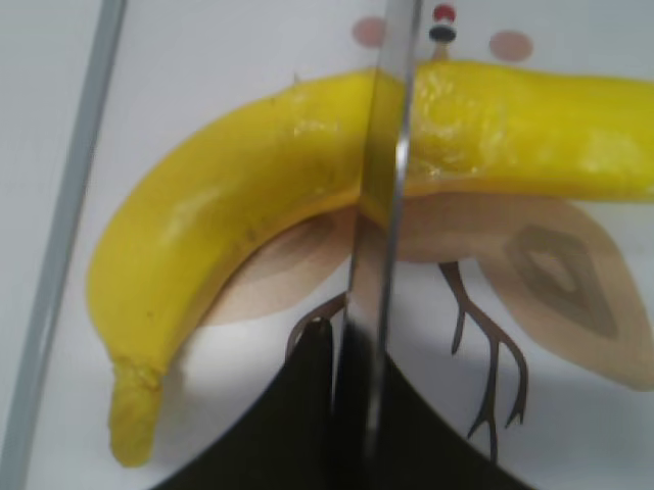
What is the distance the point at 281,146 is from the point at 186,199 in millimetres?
24

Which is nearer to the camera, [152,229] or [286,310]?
[152,229]

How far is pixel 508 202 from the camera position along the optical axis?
0.144 meters

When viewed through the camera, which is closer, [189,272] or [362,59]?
[189,272]

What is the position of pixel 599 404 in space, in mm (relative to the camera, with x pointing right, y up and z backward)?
(74, -48, -139)

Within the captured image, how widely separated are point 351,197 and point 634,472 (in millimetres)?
108

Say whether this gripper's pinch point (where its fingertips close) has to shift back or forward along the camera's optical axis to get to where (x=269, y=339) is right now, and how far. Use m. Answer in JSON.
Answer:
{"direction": "forward", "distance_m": 0.020}

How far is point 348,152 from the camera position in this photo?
0.113 meters

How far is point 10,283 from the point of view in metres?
0.144

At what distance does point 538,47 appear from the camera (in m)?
0.150

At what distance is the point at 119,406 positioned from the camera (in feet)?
0.410

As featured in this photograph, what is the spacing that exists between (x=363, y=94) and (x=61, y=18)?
0.337 feet

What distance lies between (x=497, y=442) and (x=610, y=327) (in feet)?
0.148

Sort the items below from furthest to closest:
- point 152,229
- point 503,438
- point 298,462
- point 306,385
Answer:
point 503,438 → point 152,229 → point 306,385 → point 298,462

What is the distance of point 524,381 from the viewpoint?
0.456ft

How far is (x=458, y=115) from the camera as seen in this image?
114mm

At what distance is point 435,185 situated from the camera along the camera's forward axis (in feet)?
0.386

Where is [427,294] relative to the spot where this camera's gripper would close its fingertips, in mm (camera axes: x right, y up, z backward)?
(25, 14, -21)

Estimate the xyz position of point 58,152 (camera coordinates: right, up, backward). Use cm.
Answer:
(-8.0, 2.3, -14.9)

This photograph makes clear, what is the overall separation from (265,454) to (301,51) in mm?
117

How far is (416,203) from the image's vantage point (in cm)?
14.4

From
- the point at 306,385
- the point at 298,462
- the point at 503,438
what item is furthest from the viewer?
the point at 503,438

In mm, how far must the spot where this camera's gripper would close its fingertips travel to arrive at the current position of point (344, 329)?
15

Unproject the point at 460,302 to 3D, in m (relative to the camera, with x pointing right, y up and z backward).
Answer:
(0.037, -0.020, -0.141)

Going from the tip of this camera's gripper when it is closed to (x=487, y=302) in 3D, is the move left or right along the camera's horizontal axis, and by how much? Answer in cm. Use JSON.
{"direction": "right", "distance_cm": 4.2}

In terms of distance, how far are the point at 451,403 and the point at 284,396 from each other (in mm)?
70

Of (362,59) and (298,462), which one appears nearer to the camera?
(298,462)
